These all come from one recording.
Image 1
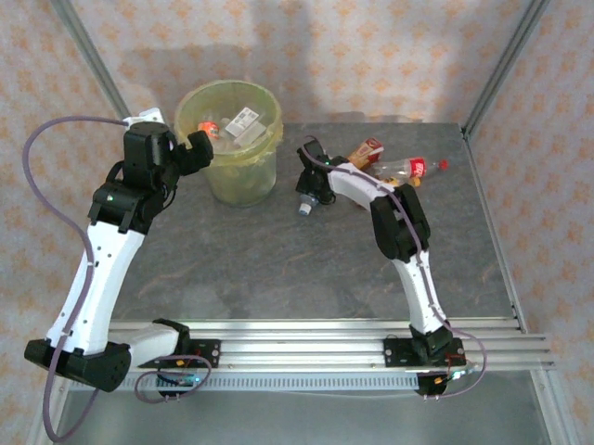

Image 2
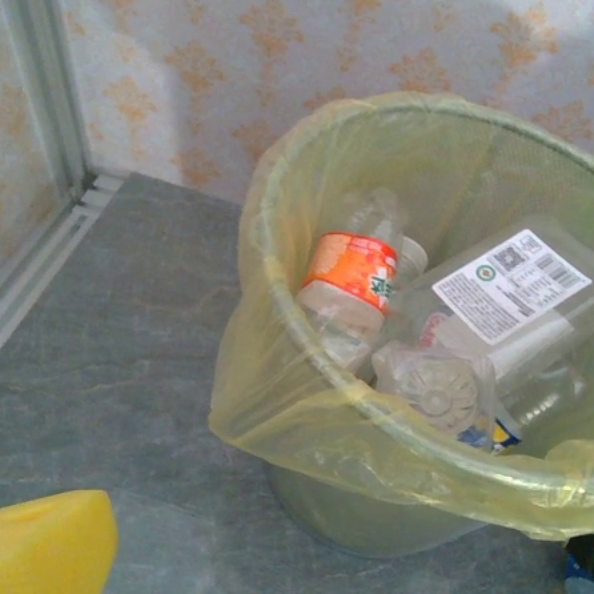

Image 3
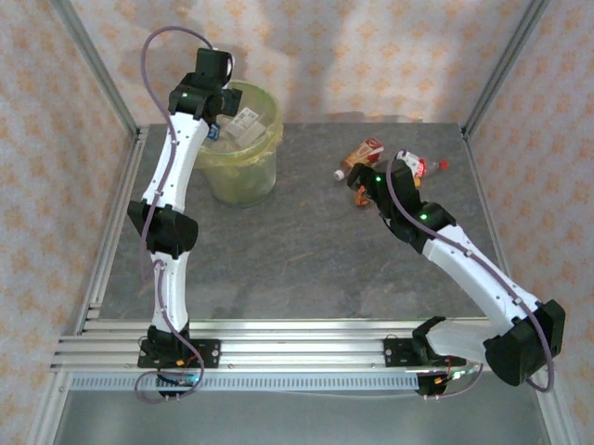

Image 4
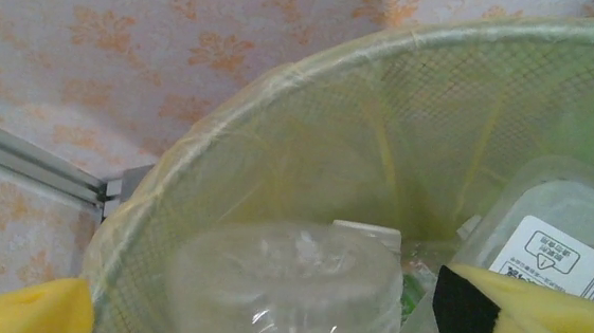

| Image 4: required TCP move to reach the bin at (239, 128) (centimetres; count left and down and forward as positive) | (+0.8, -0.6, +7.3) |
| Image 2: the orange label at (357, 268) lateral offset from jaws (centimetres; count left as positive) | +0.7 |
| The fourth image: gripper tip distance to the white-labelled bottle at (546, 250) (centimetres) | 10.7 |
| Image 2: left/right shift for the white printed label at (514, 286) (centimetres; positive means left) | -9.4 |
